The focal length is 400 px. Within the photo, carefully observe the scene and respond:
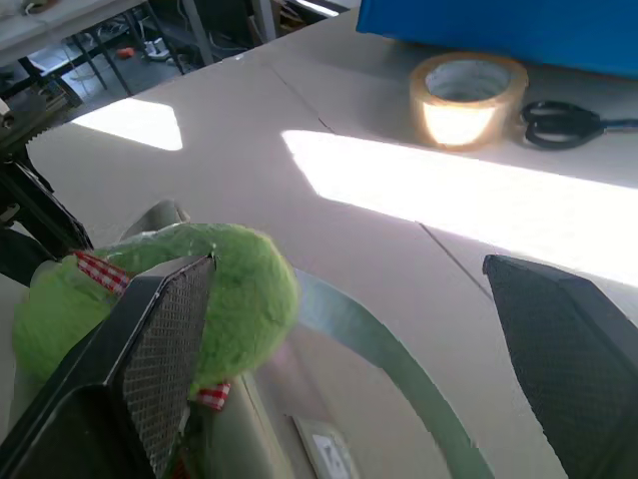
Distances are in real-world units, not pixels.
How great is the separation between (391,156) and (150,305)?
366mm

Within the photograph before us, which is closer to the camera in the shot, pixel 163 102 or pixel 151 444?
pixel 151 444

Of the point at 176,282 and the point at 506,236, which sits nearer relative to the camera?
the point at 176,282

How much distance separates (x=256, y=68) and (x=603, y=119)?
0.432 metres

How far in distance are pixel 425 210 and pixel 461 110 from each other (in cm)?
10.4

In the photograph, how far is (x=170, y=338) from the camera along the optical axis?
0.073m

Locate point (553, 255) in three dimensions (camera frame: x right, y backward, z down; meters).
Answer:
(0.179, -0.302, 0.012)

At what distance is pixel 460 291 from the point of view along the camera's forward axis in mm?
295

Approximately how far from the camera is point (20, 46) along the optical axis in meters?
0.982

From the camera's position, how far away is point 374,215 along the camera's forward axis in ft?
1.175

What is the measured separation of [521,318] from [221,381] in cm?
8.8

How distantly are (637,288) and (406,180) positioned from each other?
19.5 cm

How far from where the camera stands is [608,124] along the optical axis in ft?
1.224

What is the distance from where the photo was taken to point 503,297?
96 mm

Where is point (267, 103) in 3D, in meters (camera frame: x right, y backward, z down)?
(-0.066, -0.509, -0.175)

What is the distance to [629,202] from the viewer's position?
12.58 inches

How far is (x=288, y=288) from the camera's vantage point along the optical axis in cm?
13.1

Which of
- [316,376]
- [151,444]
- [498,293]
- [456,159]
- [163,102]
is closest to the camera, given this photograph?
[151,444]

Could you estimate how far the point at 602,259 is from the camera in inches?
11.53

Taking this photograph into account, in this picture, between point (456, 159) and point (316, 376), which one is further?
point (456, 159)

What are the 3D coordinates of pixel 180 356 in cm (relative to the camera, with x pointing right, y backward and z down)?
(-2.8, -7.8, 2.3)

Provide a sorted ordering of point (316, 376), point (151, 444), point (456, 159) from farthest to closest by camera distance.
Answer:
point (456, 159)
point (316, 376)
point (151, 444)
